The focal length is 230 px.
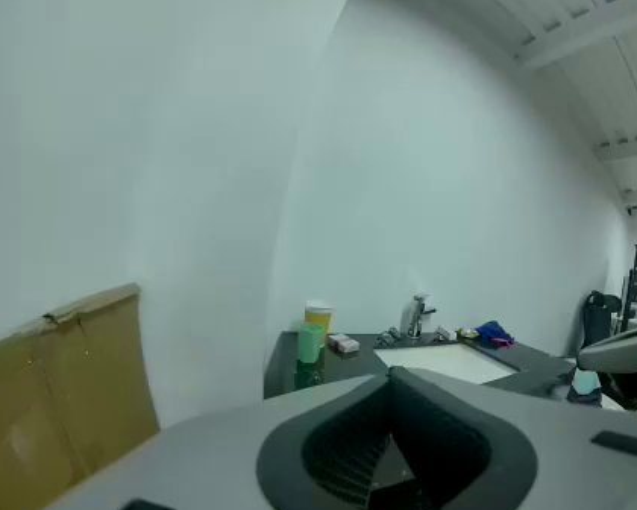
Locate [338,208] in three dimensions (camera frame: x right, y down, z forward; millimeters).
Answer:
(66, -159, 783)

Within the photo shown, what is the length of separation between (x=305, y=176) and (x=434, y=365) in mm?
740

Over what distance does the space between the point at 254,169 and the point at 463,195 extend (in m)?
0.868

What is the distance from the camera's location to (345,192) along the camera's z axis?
30.87 inches

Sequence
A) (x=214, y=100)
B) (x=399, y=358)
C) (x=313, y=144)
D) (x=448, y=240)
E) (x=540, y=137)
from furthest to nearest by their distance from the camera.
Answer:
(x=540, y=137), (x=448, y=240), (x=313, y=144), (x=399, y=358), (x=214, y=100)

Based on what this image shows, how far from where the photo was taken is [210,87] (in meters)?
0.506

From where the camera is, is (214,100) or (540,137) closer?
(214,100)

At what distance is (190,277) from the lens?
1.743 ft

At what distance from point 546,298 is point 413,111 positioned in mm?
1525

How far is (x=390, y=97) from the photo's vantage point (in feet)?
2.589

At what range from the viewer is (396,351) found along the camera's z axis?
0.688 metres

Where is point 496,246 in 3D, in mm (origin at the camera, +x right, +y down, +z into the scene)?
(895, -50, 932)

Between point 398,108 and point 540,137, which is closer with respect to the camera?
point 398,108

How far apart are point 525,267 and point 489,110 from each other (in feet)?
3.146

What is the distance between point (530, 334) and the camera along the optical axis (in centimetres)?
104.0

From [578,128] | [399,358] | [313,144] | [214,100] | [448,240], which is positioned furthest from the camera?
[578,128]

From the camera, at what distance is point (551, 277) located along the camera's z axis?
3.487ft

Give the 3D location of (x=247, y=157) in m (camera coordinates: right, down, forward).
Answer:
(-0.174, -0.229, 0.540)

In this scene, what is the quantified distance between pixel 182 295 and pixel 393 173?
771mm

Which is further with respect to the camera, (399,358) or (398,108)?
(398,108)

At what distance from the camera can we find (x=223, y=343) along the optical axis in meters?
0.553

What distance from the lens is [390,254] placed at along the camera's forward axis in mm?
829

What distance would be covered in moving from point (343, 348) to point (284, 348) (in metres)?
0.169
